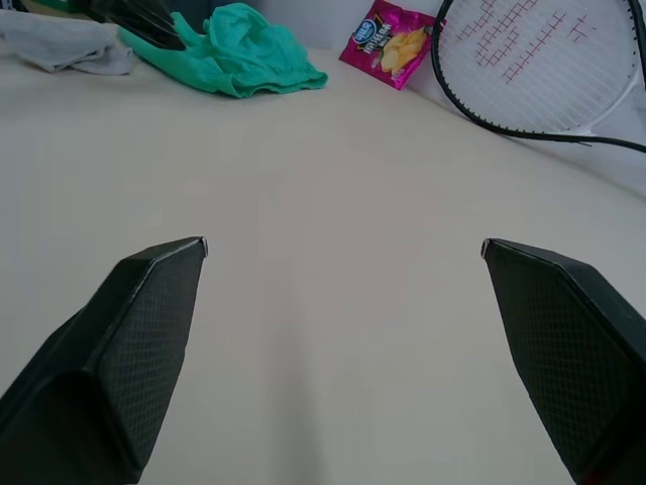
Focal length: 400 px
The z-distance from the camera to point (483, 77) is 69.0 cm.
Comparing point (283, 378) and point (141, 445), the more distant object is point (283, 378).
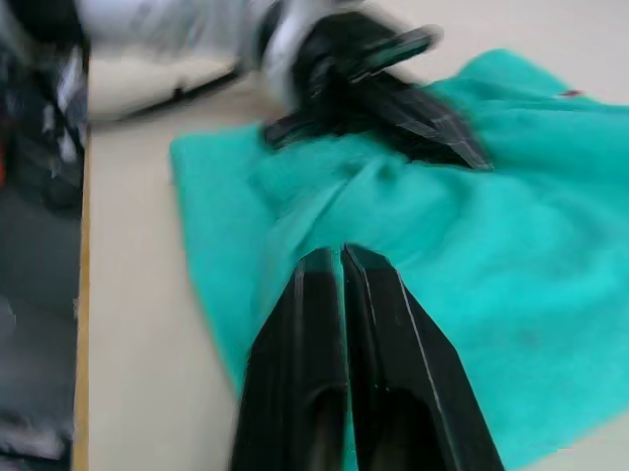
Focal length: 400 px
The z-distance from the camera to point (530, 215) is 14.9 cm.
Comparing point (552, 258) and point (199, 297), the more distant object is point (199, 297).
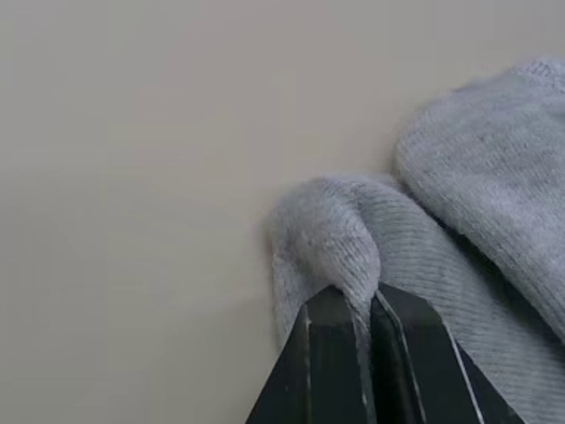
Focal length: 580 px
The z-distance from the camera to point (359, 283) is 8.6 cm.
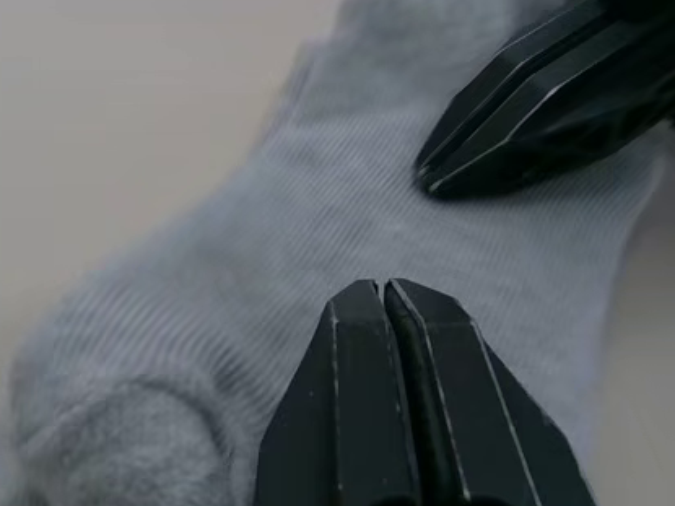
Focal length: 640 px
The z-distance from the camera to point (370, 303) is 8.0 cm.
